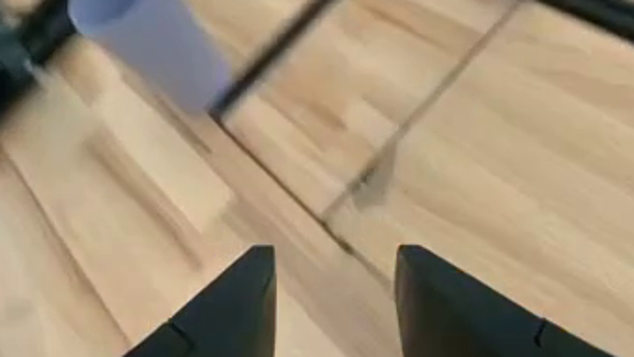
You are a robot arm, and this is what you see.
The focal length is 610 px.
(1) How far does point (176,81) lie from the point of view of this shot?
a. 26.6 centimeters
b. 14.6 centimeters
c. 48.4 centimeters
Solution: c
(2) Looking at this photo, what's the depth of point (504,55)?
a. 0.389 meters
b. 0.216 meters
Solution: a
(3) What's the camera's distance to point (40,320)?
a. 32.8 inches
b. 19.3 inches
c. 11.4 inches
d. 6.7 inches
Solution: b
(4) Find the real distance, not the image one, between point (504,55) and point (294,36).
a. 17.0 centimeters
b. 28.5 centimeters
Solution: a
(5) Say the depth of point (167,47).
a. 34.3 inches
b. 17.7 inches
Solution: b
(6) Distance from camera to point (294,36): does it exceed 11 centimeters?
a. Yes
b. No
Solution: a
